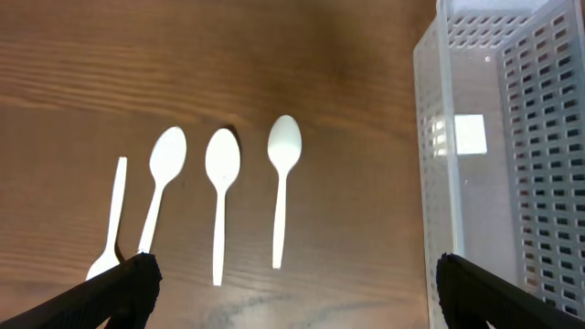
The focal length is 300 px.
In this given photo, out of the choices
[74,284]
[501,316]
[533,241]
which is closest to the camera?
[501,316]

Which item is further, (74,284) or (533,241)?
(74,284)

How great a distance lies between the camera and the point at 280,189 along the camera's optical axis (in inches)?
12.97

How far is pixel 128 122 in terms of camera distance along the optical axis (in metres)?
0.334

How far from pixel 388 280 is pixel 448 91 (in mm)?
203

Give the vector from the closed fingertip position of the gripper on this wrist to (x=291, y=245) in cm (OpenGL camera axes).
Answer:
(-0.3, -5.4, -22.9)

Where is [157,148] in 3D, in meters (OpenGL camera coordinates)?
(-0.152, 0.018, -0.329)

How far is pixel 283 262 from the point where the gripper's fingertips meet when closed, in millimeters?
238

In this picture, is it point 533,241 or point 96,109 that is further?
point 96,109

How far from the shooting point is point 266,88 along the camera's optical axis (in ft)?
1.122

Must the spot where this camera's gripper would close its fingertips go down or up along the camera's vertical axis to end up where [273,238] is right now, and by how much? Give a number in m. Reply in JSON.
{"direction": "down", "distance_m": 0.047}

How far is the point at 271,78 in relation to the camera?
0.343 meters

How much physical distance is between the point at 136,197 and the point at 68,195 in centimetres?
7.6

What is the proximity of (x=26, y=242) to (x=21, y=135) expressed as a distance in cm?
11.9

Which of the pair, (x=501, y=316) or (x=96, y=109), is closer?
(x=501, y=316)

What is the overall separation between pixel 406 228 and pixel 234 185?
0.644ft

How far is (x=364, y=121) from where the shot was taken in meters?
0.341

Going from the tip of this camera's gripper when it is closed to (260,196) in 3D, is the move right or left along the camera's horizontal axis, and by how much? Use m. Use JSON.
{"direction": "left", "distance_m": 0.037}

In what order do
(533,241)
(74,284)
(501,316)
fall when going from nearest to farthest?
(501,316), (533,241), (74,284)

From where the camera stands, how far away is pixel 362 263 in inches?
12.75

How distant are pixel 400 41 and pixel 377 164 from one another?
152mm

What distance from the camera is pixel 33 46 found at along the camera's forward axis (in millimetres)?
340

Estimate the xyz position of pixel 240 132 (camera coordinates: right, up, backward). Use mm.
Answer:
(-61, 37, -336)

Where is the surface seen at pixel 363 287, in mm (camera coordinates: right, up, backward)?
(74, -133, -321)

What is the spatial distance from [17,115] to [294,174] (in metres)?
0.319

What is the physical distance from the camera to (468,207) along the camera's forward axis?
33.1cm

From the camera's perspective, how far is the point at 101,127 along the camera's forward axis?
0.332 m
